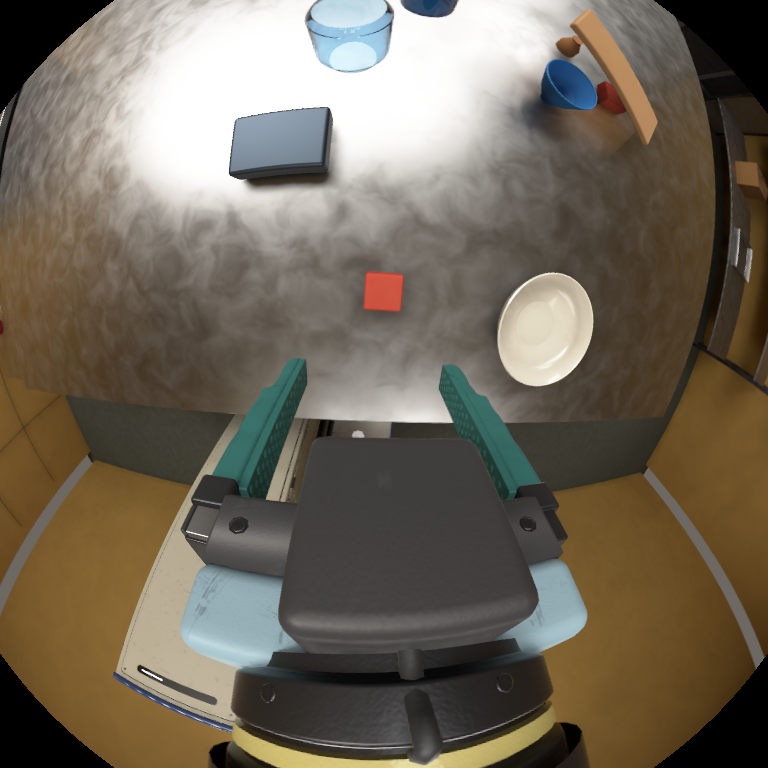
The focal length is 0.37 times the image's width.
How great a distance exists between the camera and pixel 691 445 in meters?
1.57

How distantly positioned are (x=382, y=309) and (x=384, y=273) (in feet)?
0.16

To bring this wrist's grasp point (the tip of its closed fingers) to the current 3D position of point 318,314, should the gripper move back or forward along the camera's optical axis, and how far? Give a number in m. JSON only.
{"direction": "forward", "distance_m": 0.222}

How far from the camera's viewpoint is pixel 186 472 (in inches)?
71.77

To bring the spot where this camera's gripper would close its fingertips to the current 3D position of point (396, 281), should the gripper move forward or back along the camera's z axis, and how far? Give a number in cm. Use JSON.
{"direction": "forward", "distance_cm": 17.7}

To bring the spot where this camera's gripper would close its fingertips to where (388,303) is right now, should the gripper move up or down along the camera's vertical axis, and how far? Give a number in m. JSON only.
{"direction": "up", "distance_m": 0.099}

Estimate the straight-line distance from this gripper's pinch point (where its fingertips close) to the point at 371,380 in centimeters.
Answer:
27.6

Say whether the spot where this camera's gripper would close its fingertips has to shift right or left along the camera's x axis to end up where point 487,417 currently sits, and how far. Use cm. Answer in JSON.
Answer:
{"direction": "right", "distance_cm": 5.1}

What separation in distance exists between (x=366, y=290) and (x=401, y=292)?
0.04 meters

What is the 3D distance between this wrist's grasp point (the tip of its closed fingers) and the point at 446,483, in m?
0.13

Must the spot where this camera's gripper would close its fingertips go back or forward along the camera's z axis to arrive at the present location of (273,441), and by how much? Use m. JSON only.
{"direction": "back", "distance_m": 0.069}

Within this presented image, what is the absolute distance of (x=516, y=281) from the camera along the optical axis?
37.6 cm

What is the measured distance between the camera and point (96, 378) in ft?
1.33

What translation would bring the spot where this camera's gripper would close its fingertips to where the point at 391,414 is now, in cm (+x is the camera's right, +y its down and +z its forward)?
(1.8, 5.8, 30.8)

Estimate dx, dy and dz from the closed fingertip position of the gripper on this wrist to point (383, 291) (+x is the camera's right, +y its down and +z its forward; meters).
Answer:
(0.005, -0.113, 0.182)

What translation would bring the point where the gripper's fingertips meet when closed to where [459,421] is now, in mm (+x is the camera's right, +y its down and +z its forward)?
(42, 24, -37)

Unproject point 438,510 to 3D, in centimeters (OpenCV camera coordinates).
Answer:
(0.8, 1.8, 3.6)

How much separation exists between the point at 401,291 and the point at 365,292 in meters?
0.05

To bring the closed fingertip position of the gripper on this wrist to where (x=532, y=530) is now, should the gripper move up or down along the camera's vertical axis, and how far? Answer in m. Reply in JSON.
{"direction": "down", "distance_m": 0.041}

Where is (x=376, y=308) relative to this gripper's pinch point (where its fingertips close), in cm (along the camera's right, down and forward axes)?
(-0.4, -9.3, 19.3)
